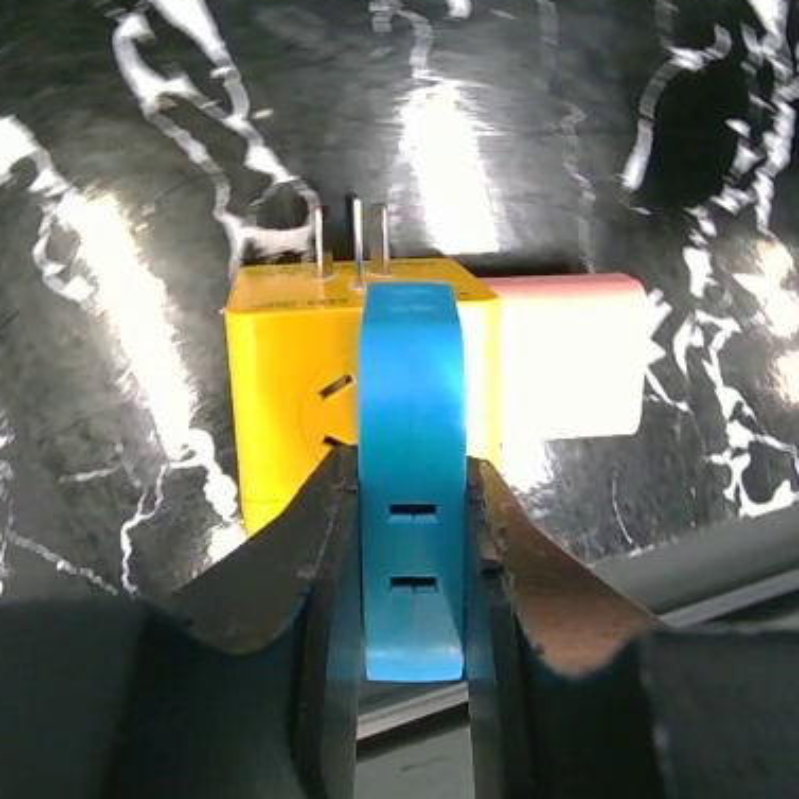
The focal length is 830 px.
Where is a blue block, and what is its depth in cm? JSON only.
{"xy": [414, 441], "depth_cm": 12.1}
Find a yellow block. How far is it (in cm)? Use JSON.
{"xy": [291, 325], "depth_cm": 17.1}
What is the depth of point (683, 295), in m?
0.251
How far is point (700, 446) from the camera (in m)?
0.266
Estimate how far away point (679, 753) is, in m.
0.040
